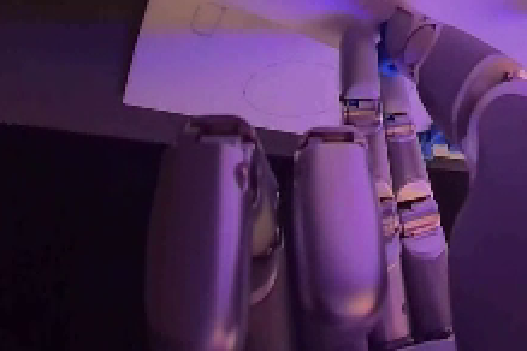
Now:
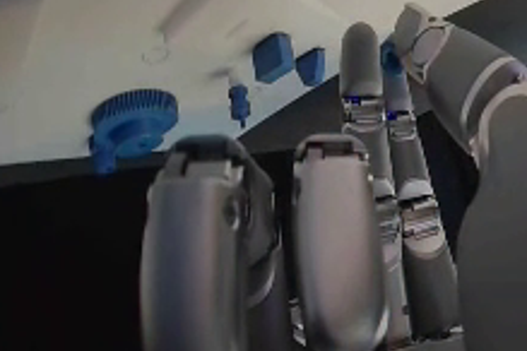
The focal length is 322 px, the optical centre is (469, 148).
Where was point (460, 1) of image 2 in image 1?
out of view
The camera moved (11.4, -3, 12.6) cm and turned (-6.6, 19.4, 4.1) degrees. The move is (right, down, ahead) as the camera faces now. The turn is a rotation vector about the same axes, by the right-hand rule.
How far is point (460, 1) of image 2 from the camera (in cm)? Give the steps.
Match in image 1: out of view, so can't triangulate
Depth ≈ 24.5 cm
